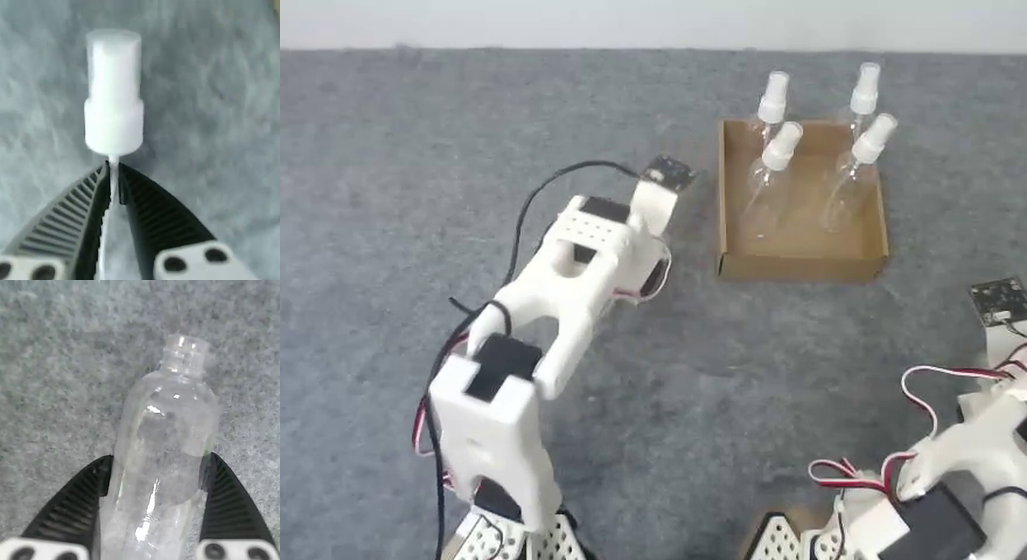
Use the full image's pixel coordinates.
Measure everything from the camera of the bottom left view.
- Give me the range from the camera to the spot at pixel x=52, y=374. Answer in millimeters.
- 120 millimeters
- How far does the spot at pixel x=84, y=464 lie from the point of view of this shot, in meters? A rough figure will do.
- 0.13 meters
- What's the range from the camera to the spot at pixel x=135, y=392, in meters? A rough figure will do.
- 0.13 meters
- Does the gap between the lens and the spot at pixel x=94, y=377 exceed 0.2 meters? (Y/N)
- N
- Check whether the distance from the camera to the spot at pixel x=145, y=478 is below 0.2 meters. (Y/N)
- Y
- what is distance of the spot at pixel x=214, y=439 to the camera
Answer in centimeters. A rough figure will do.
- 14 centimeters
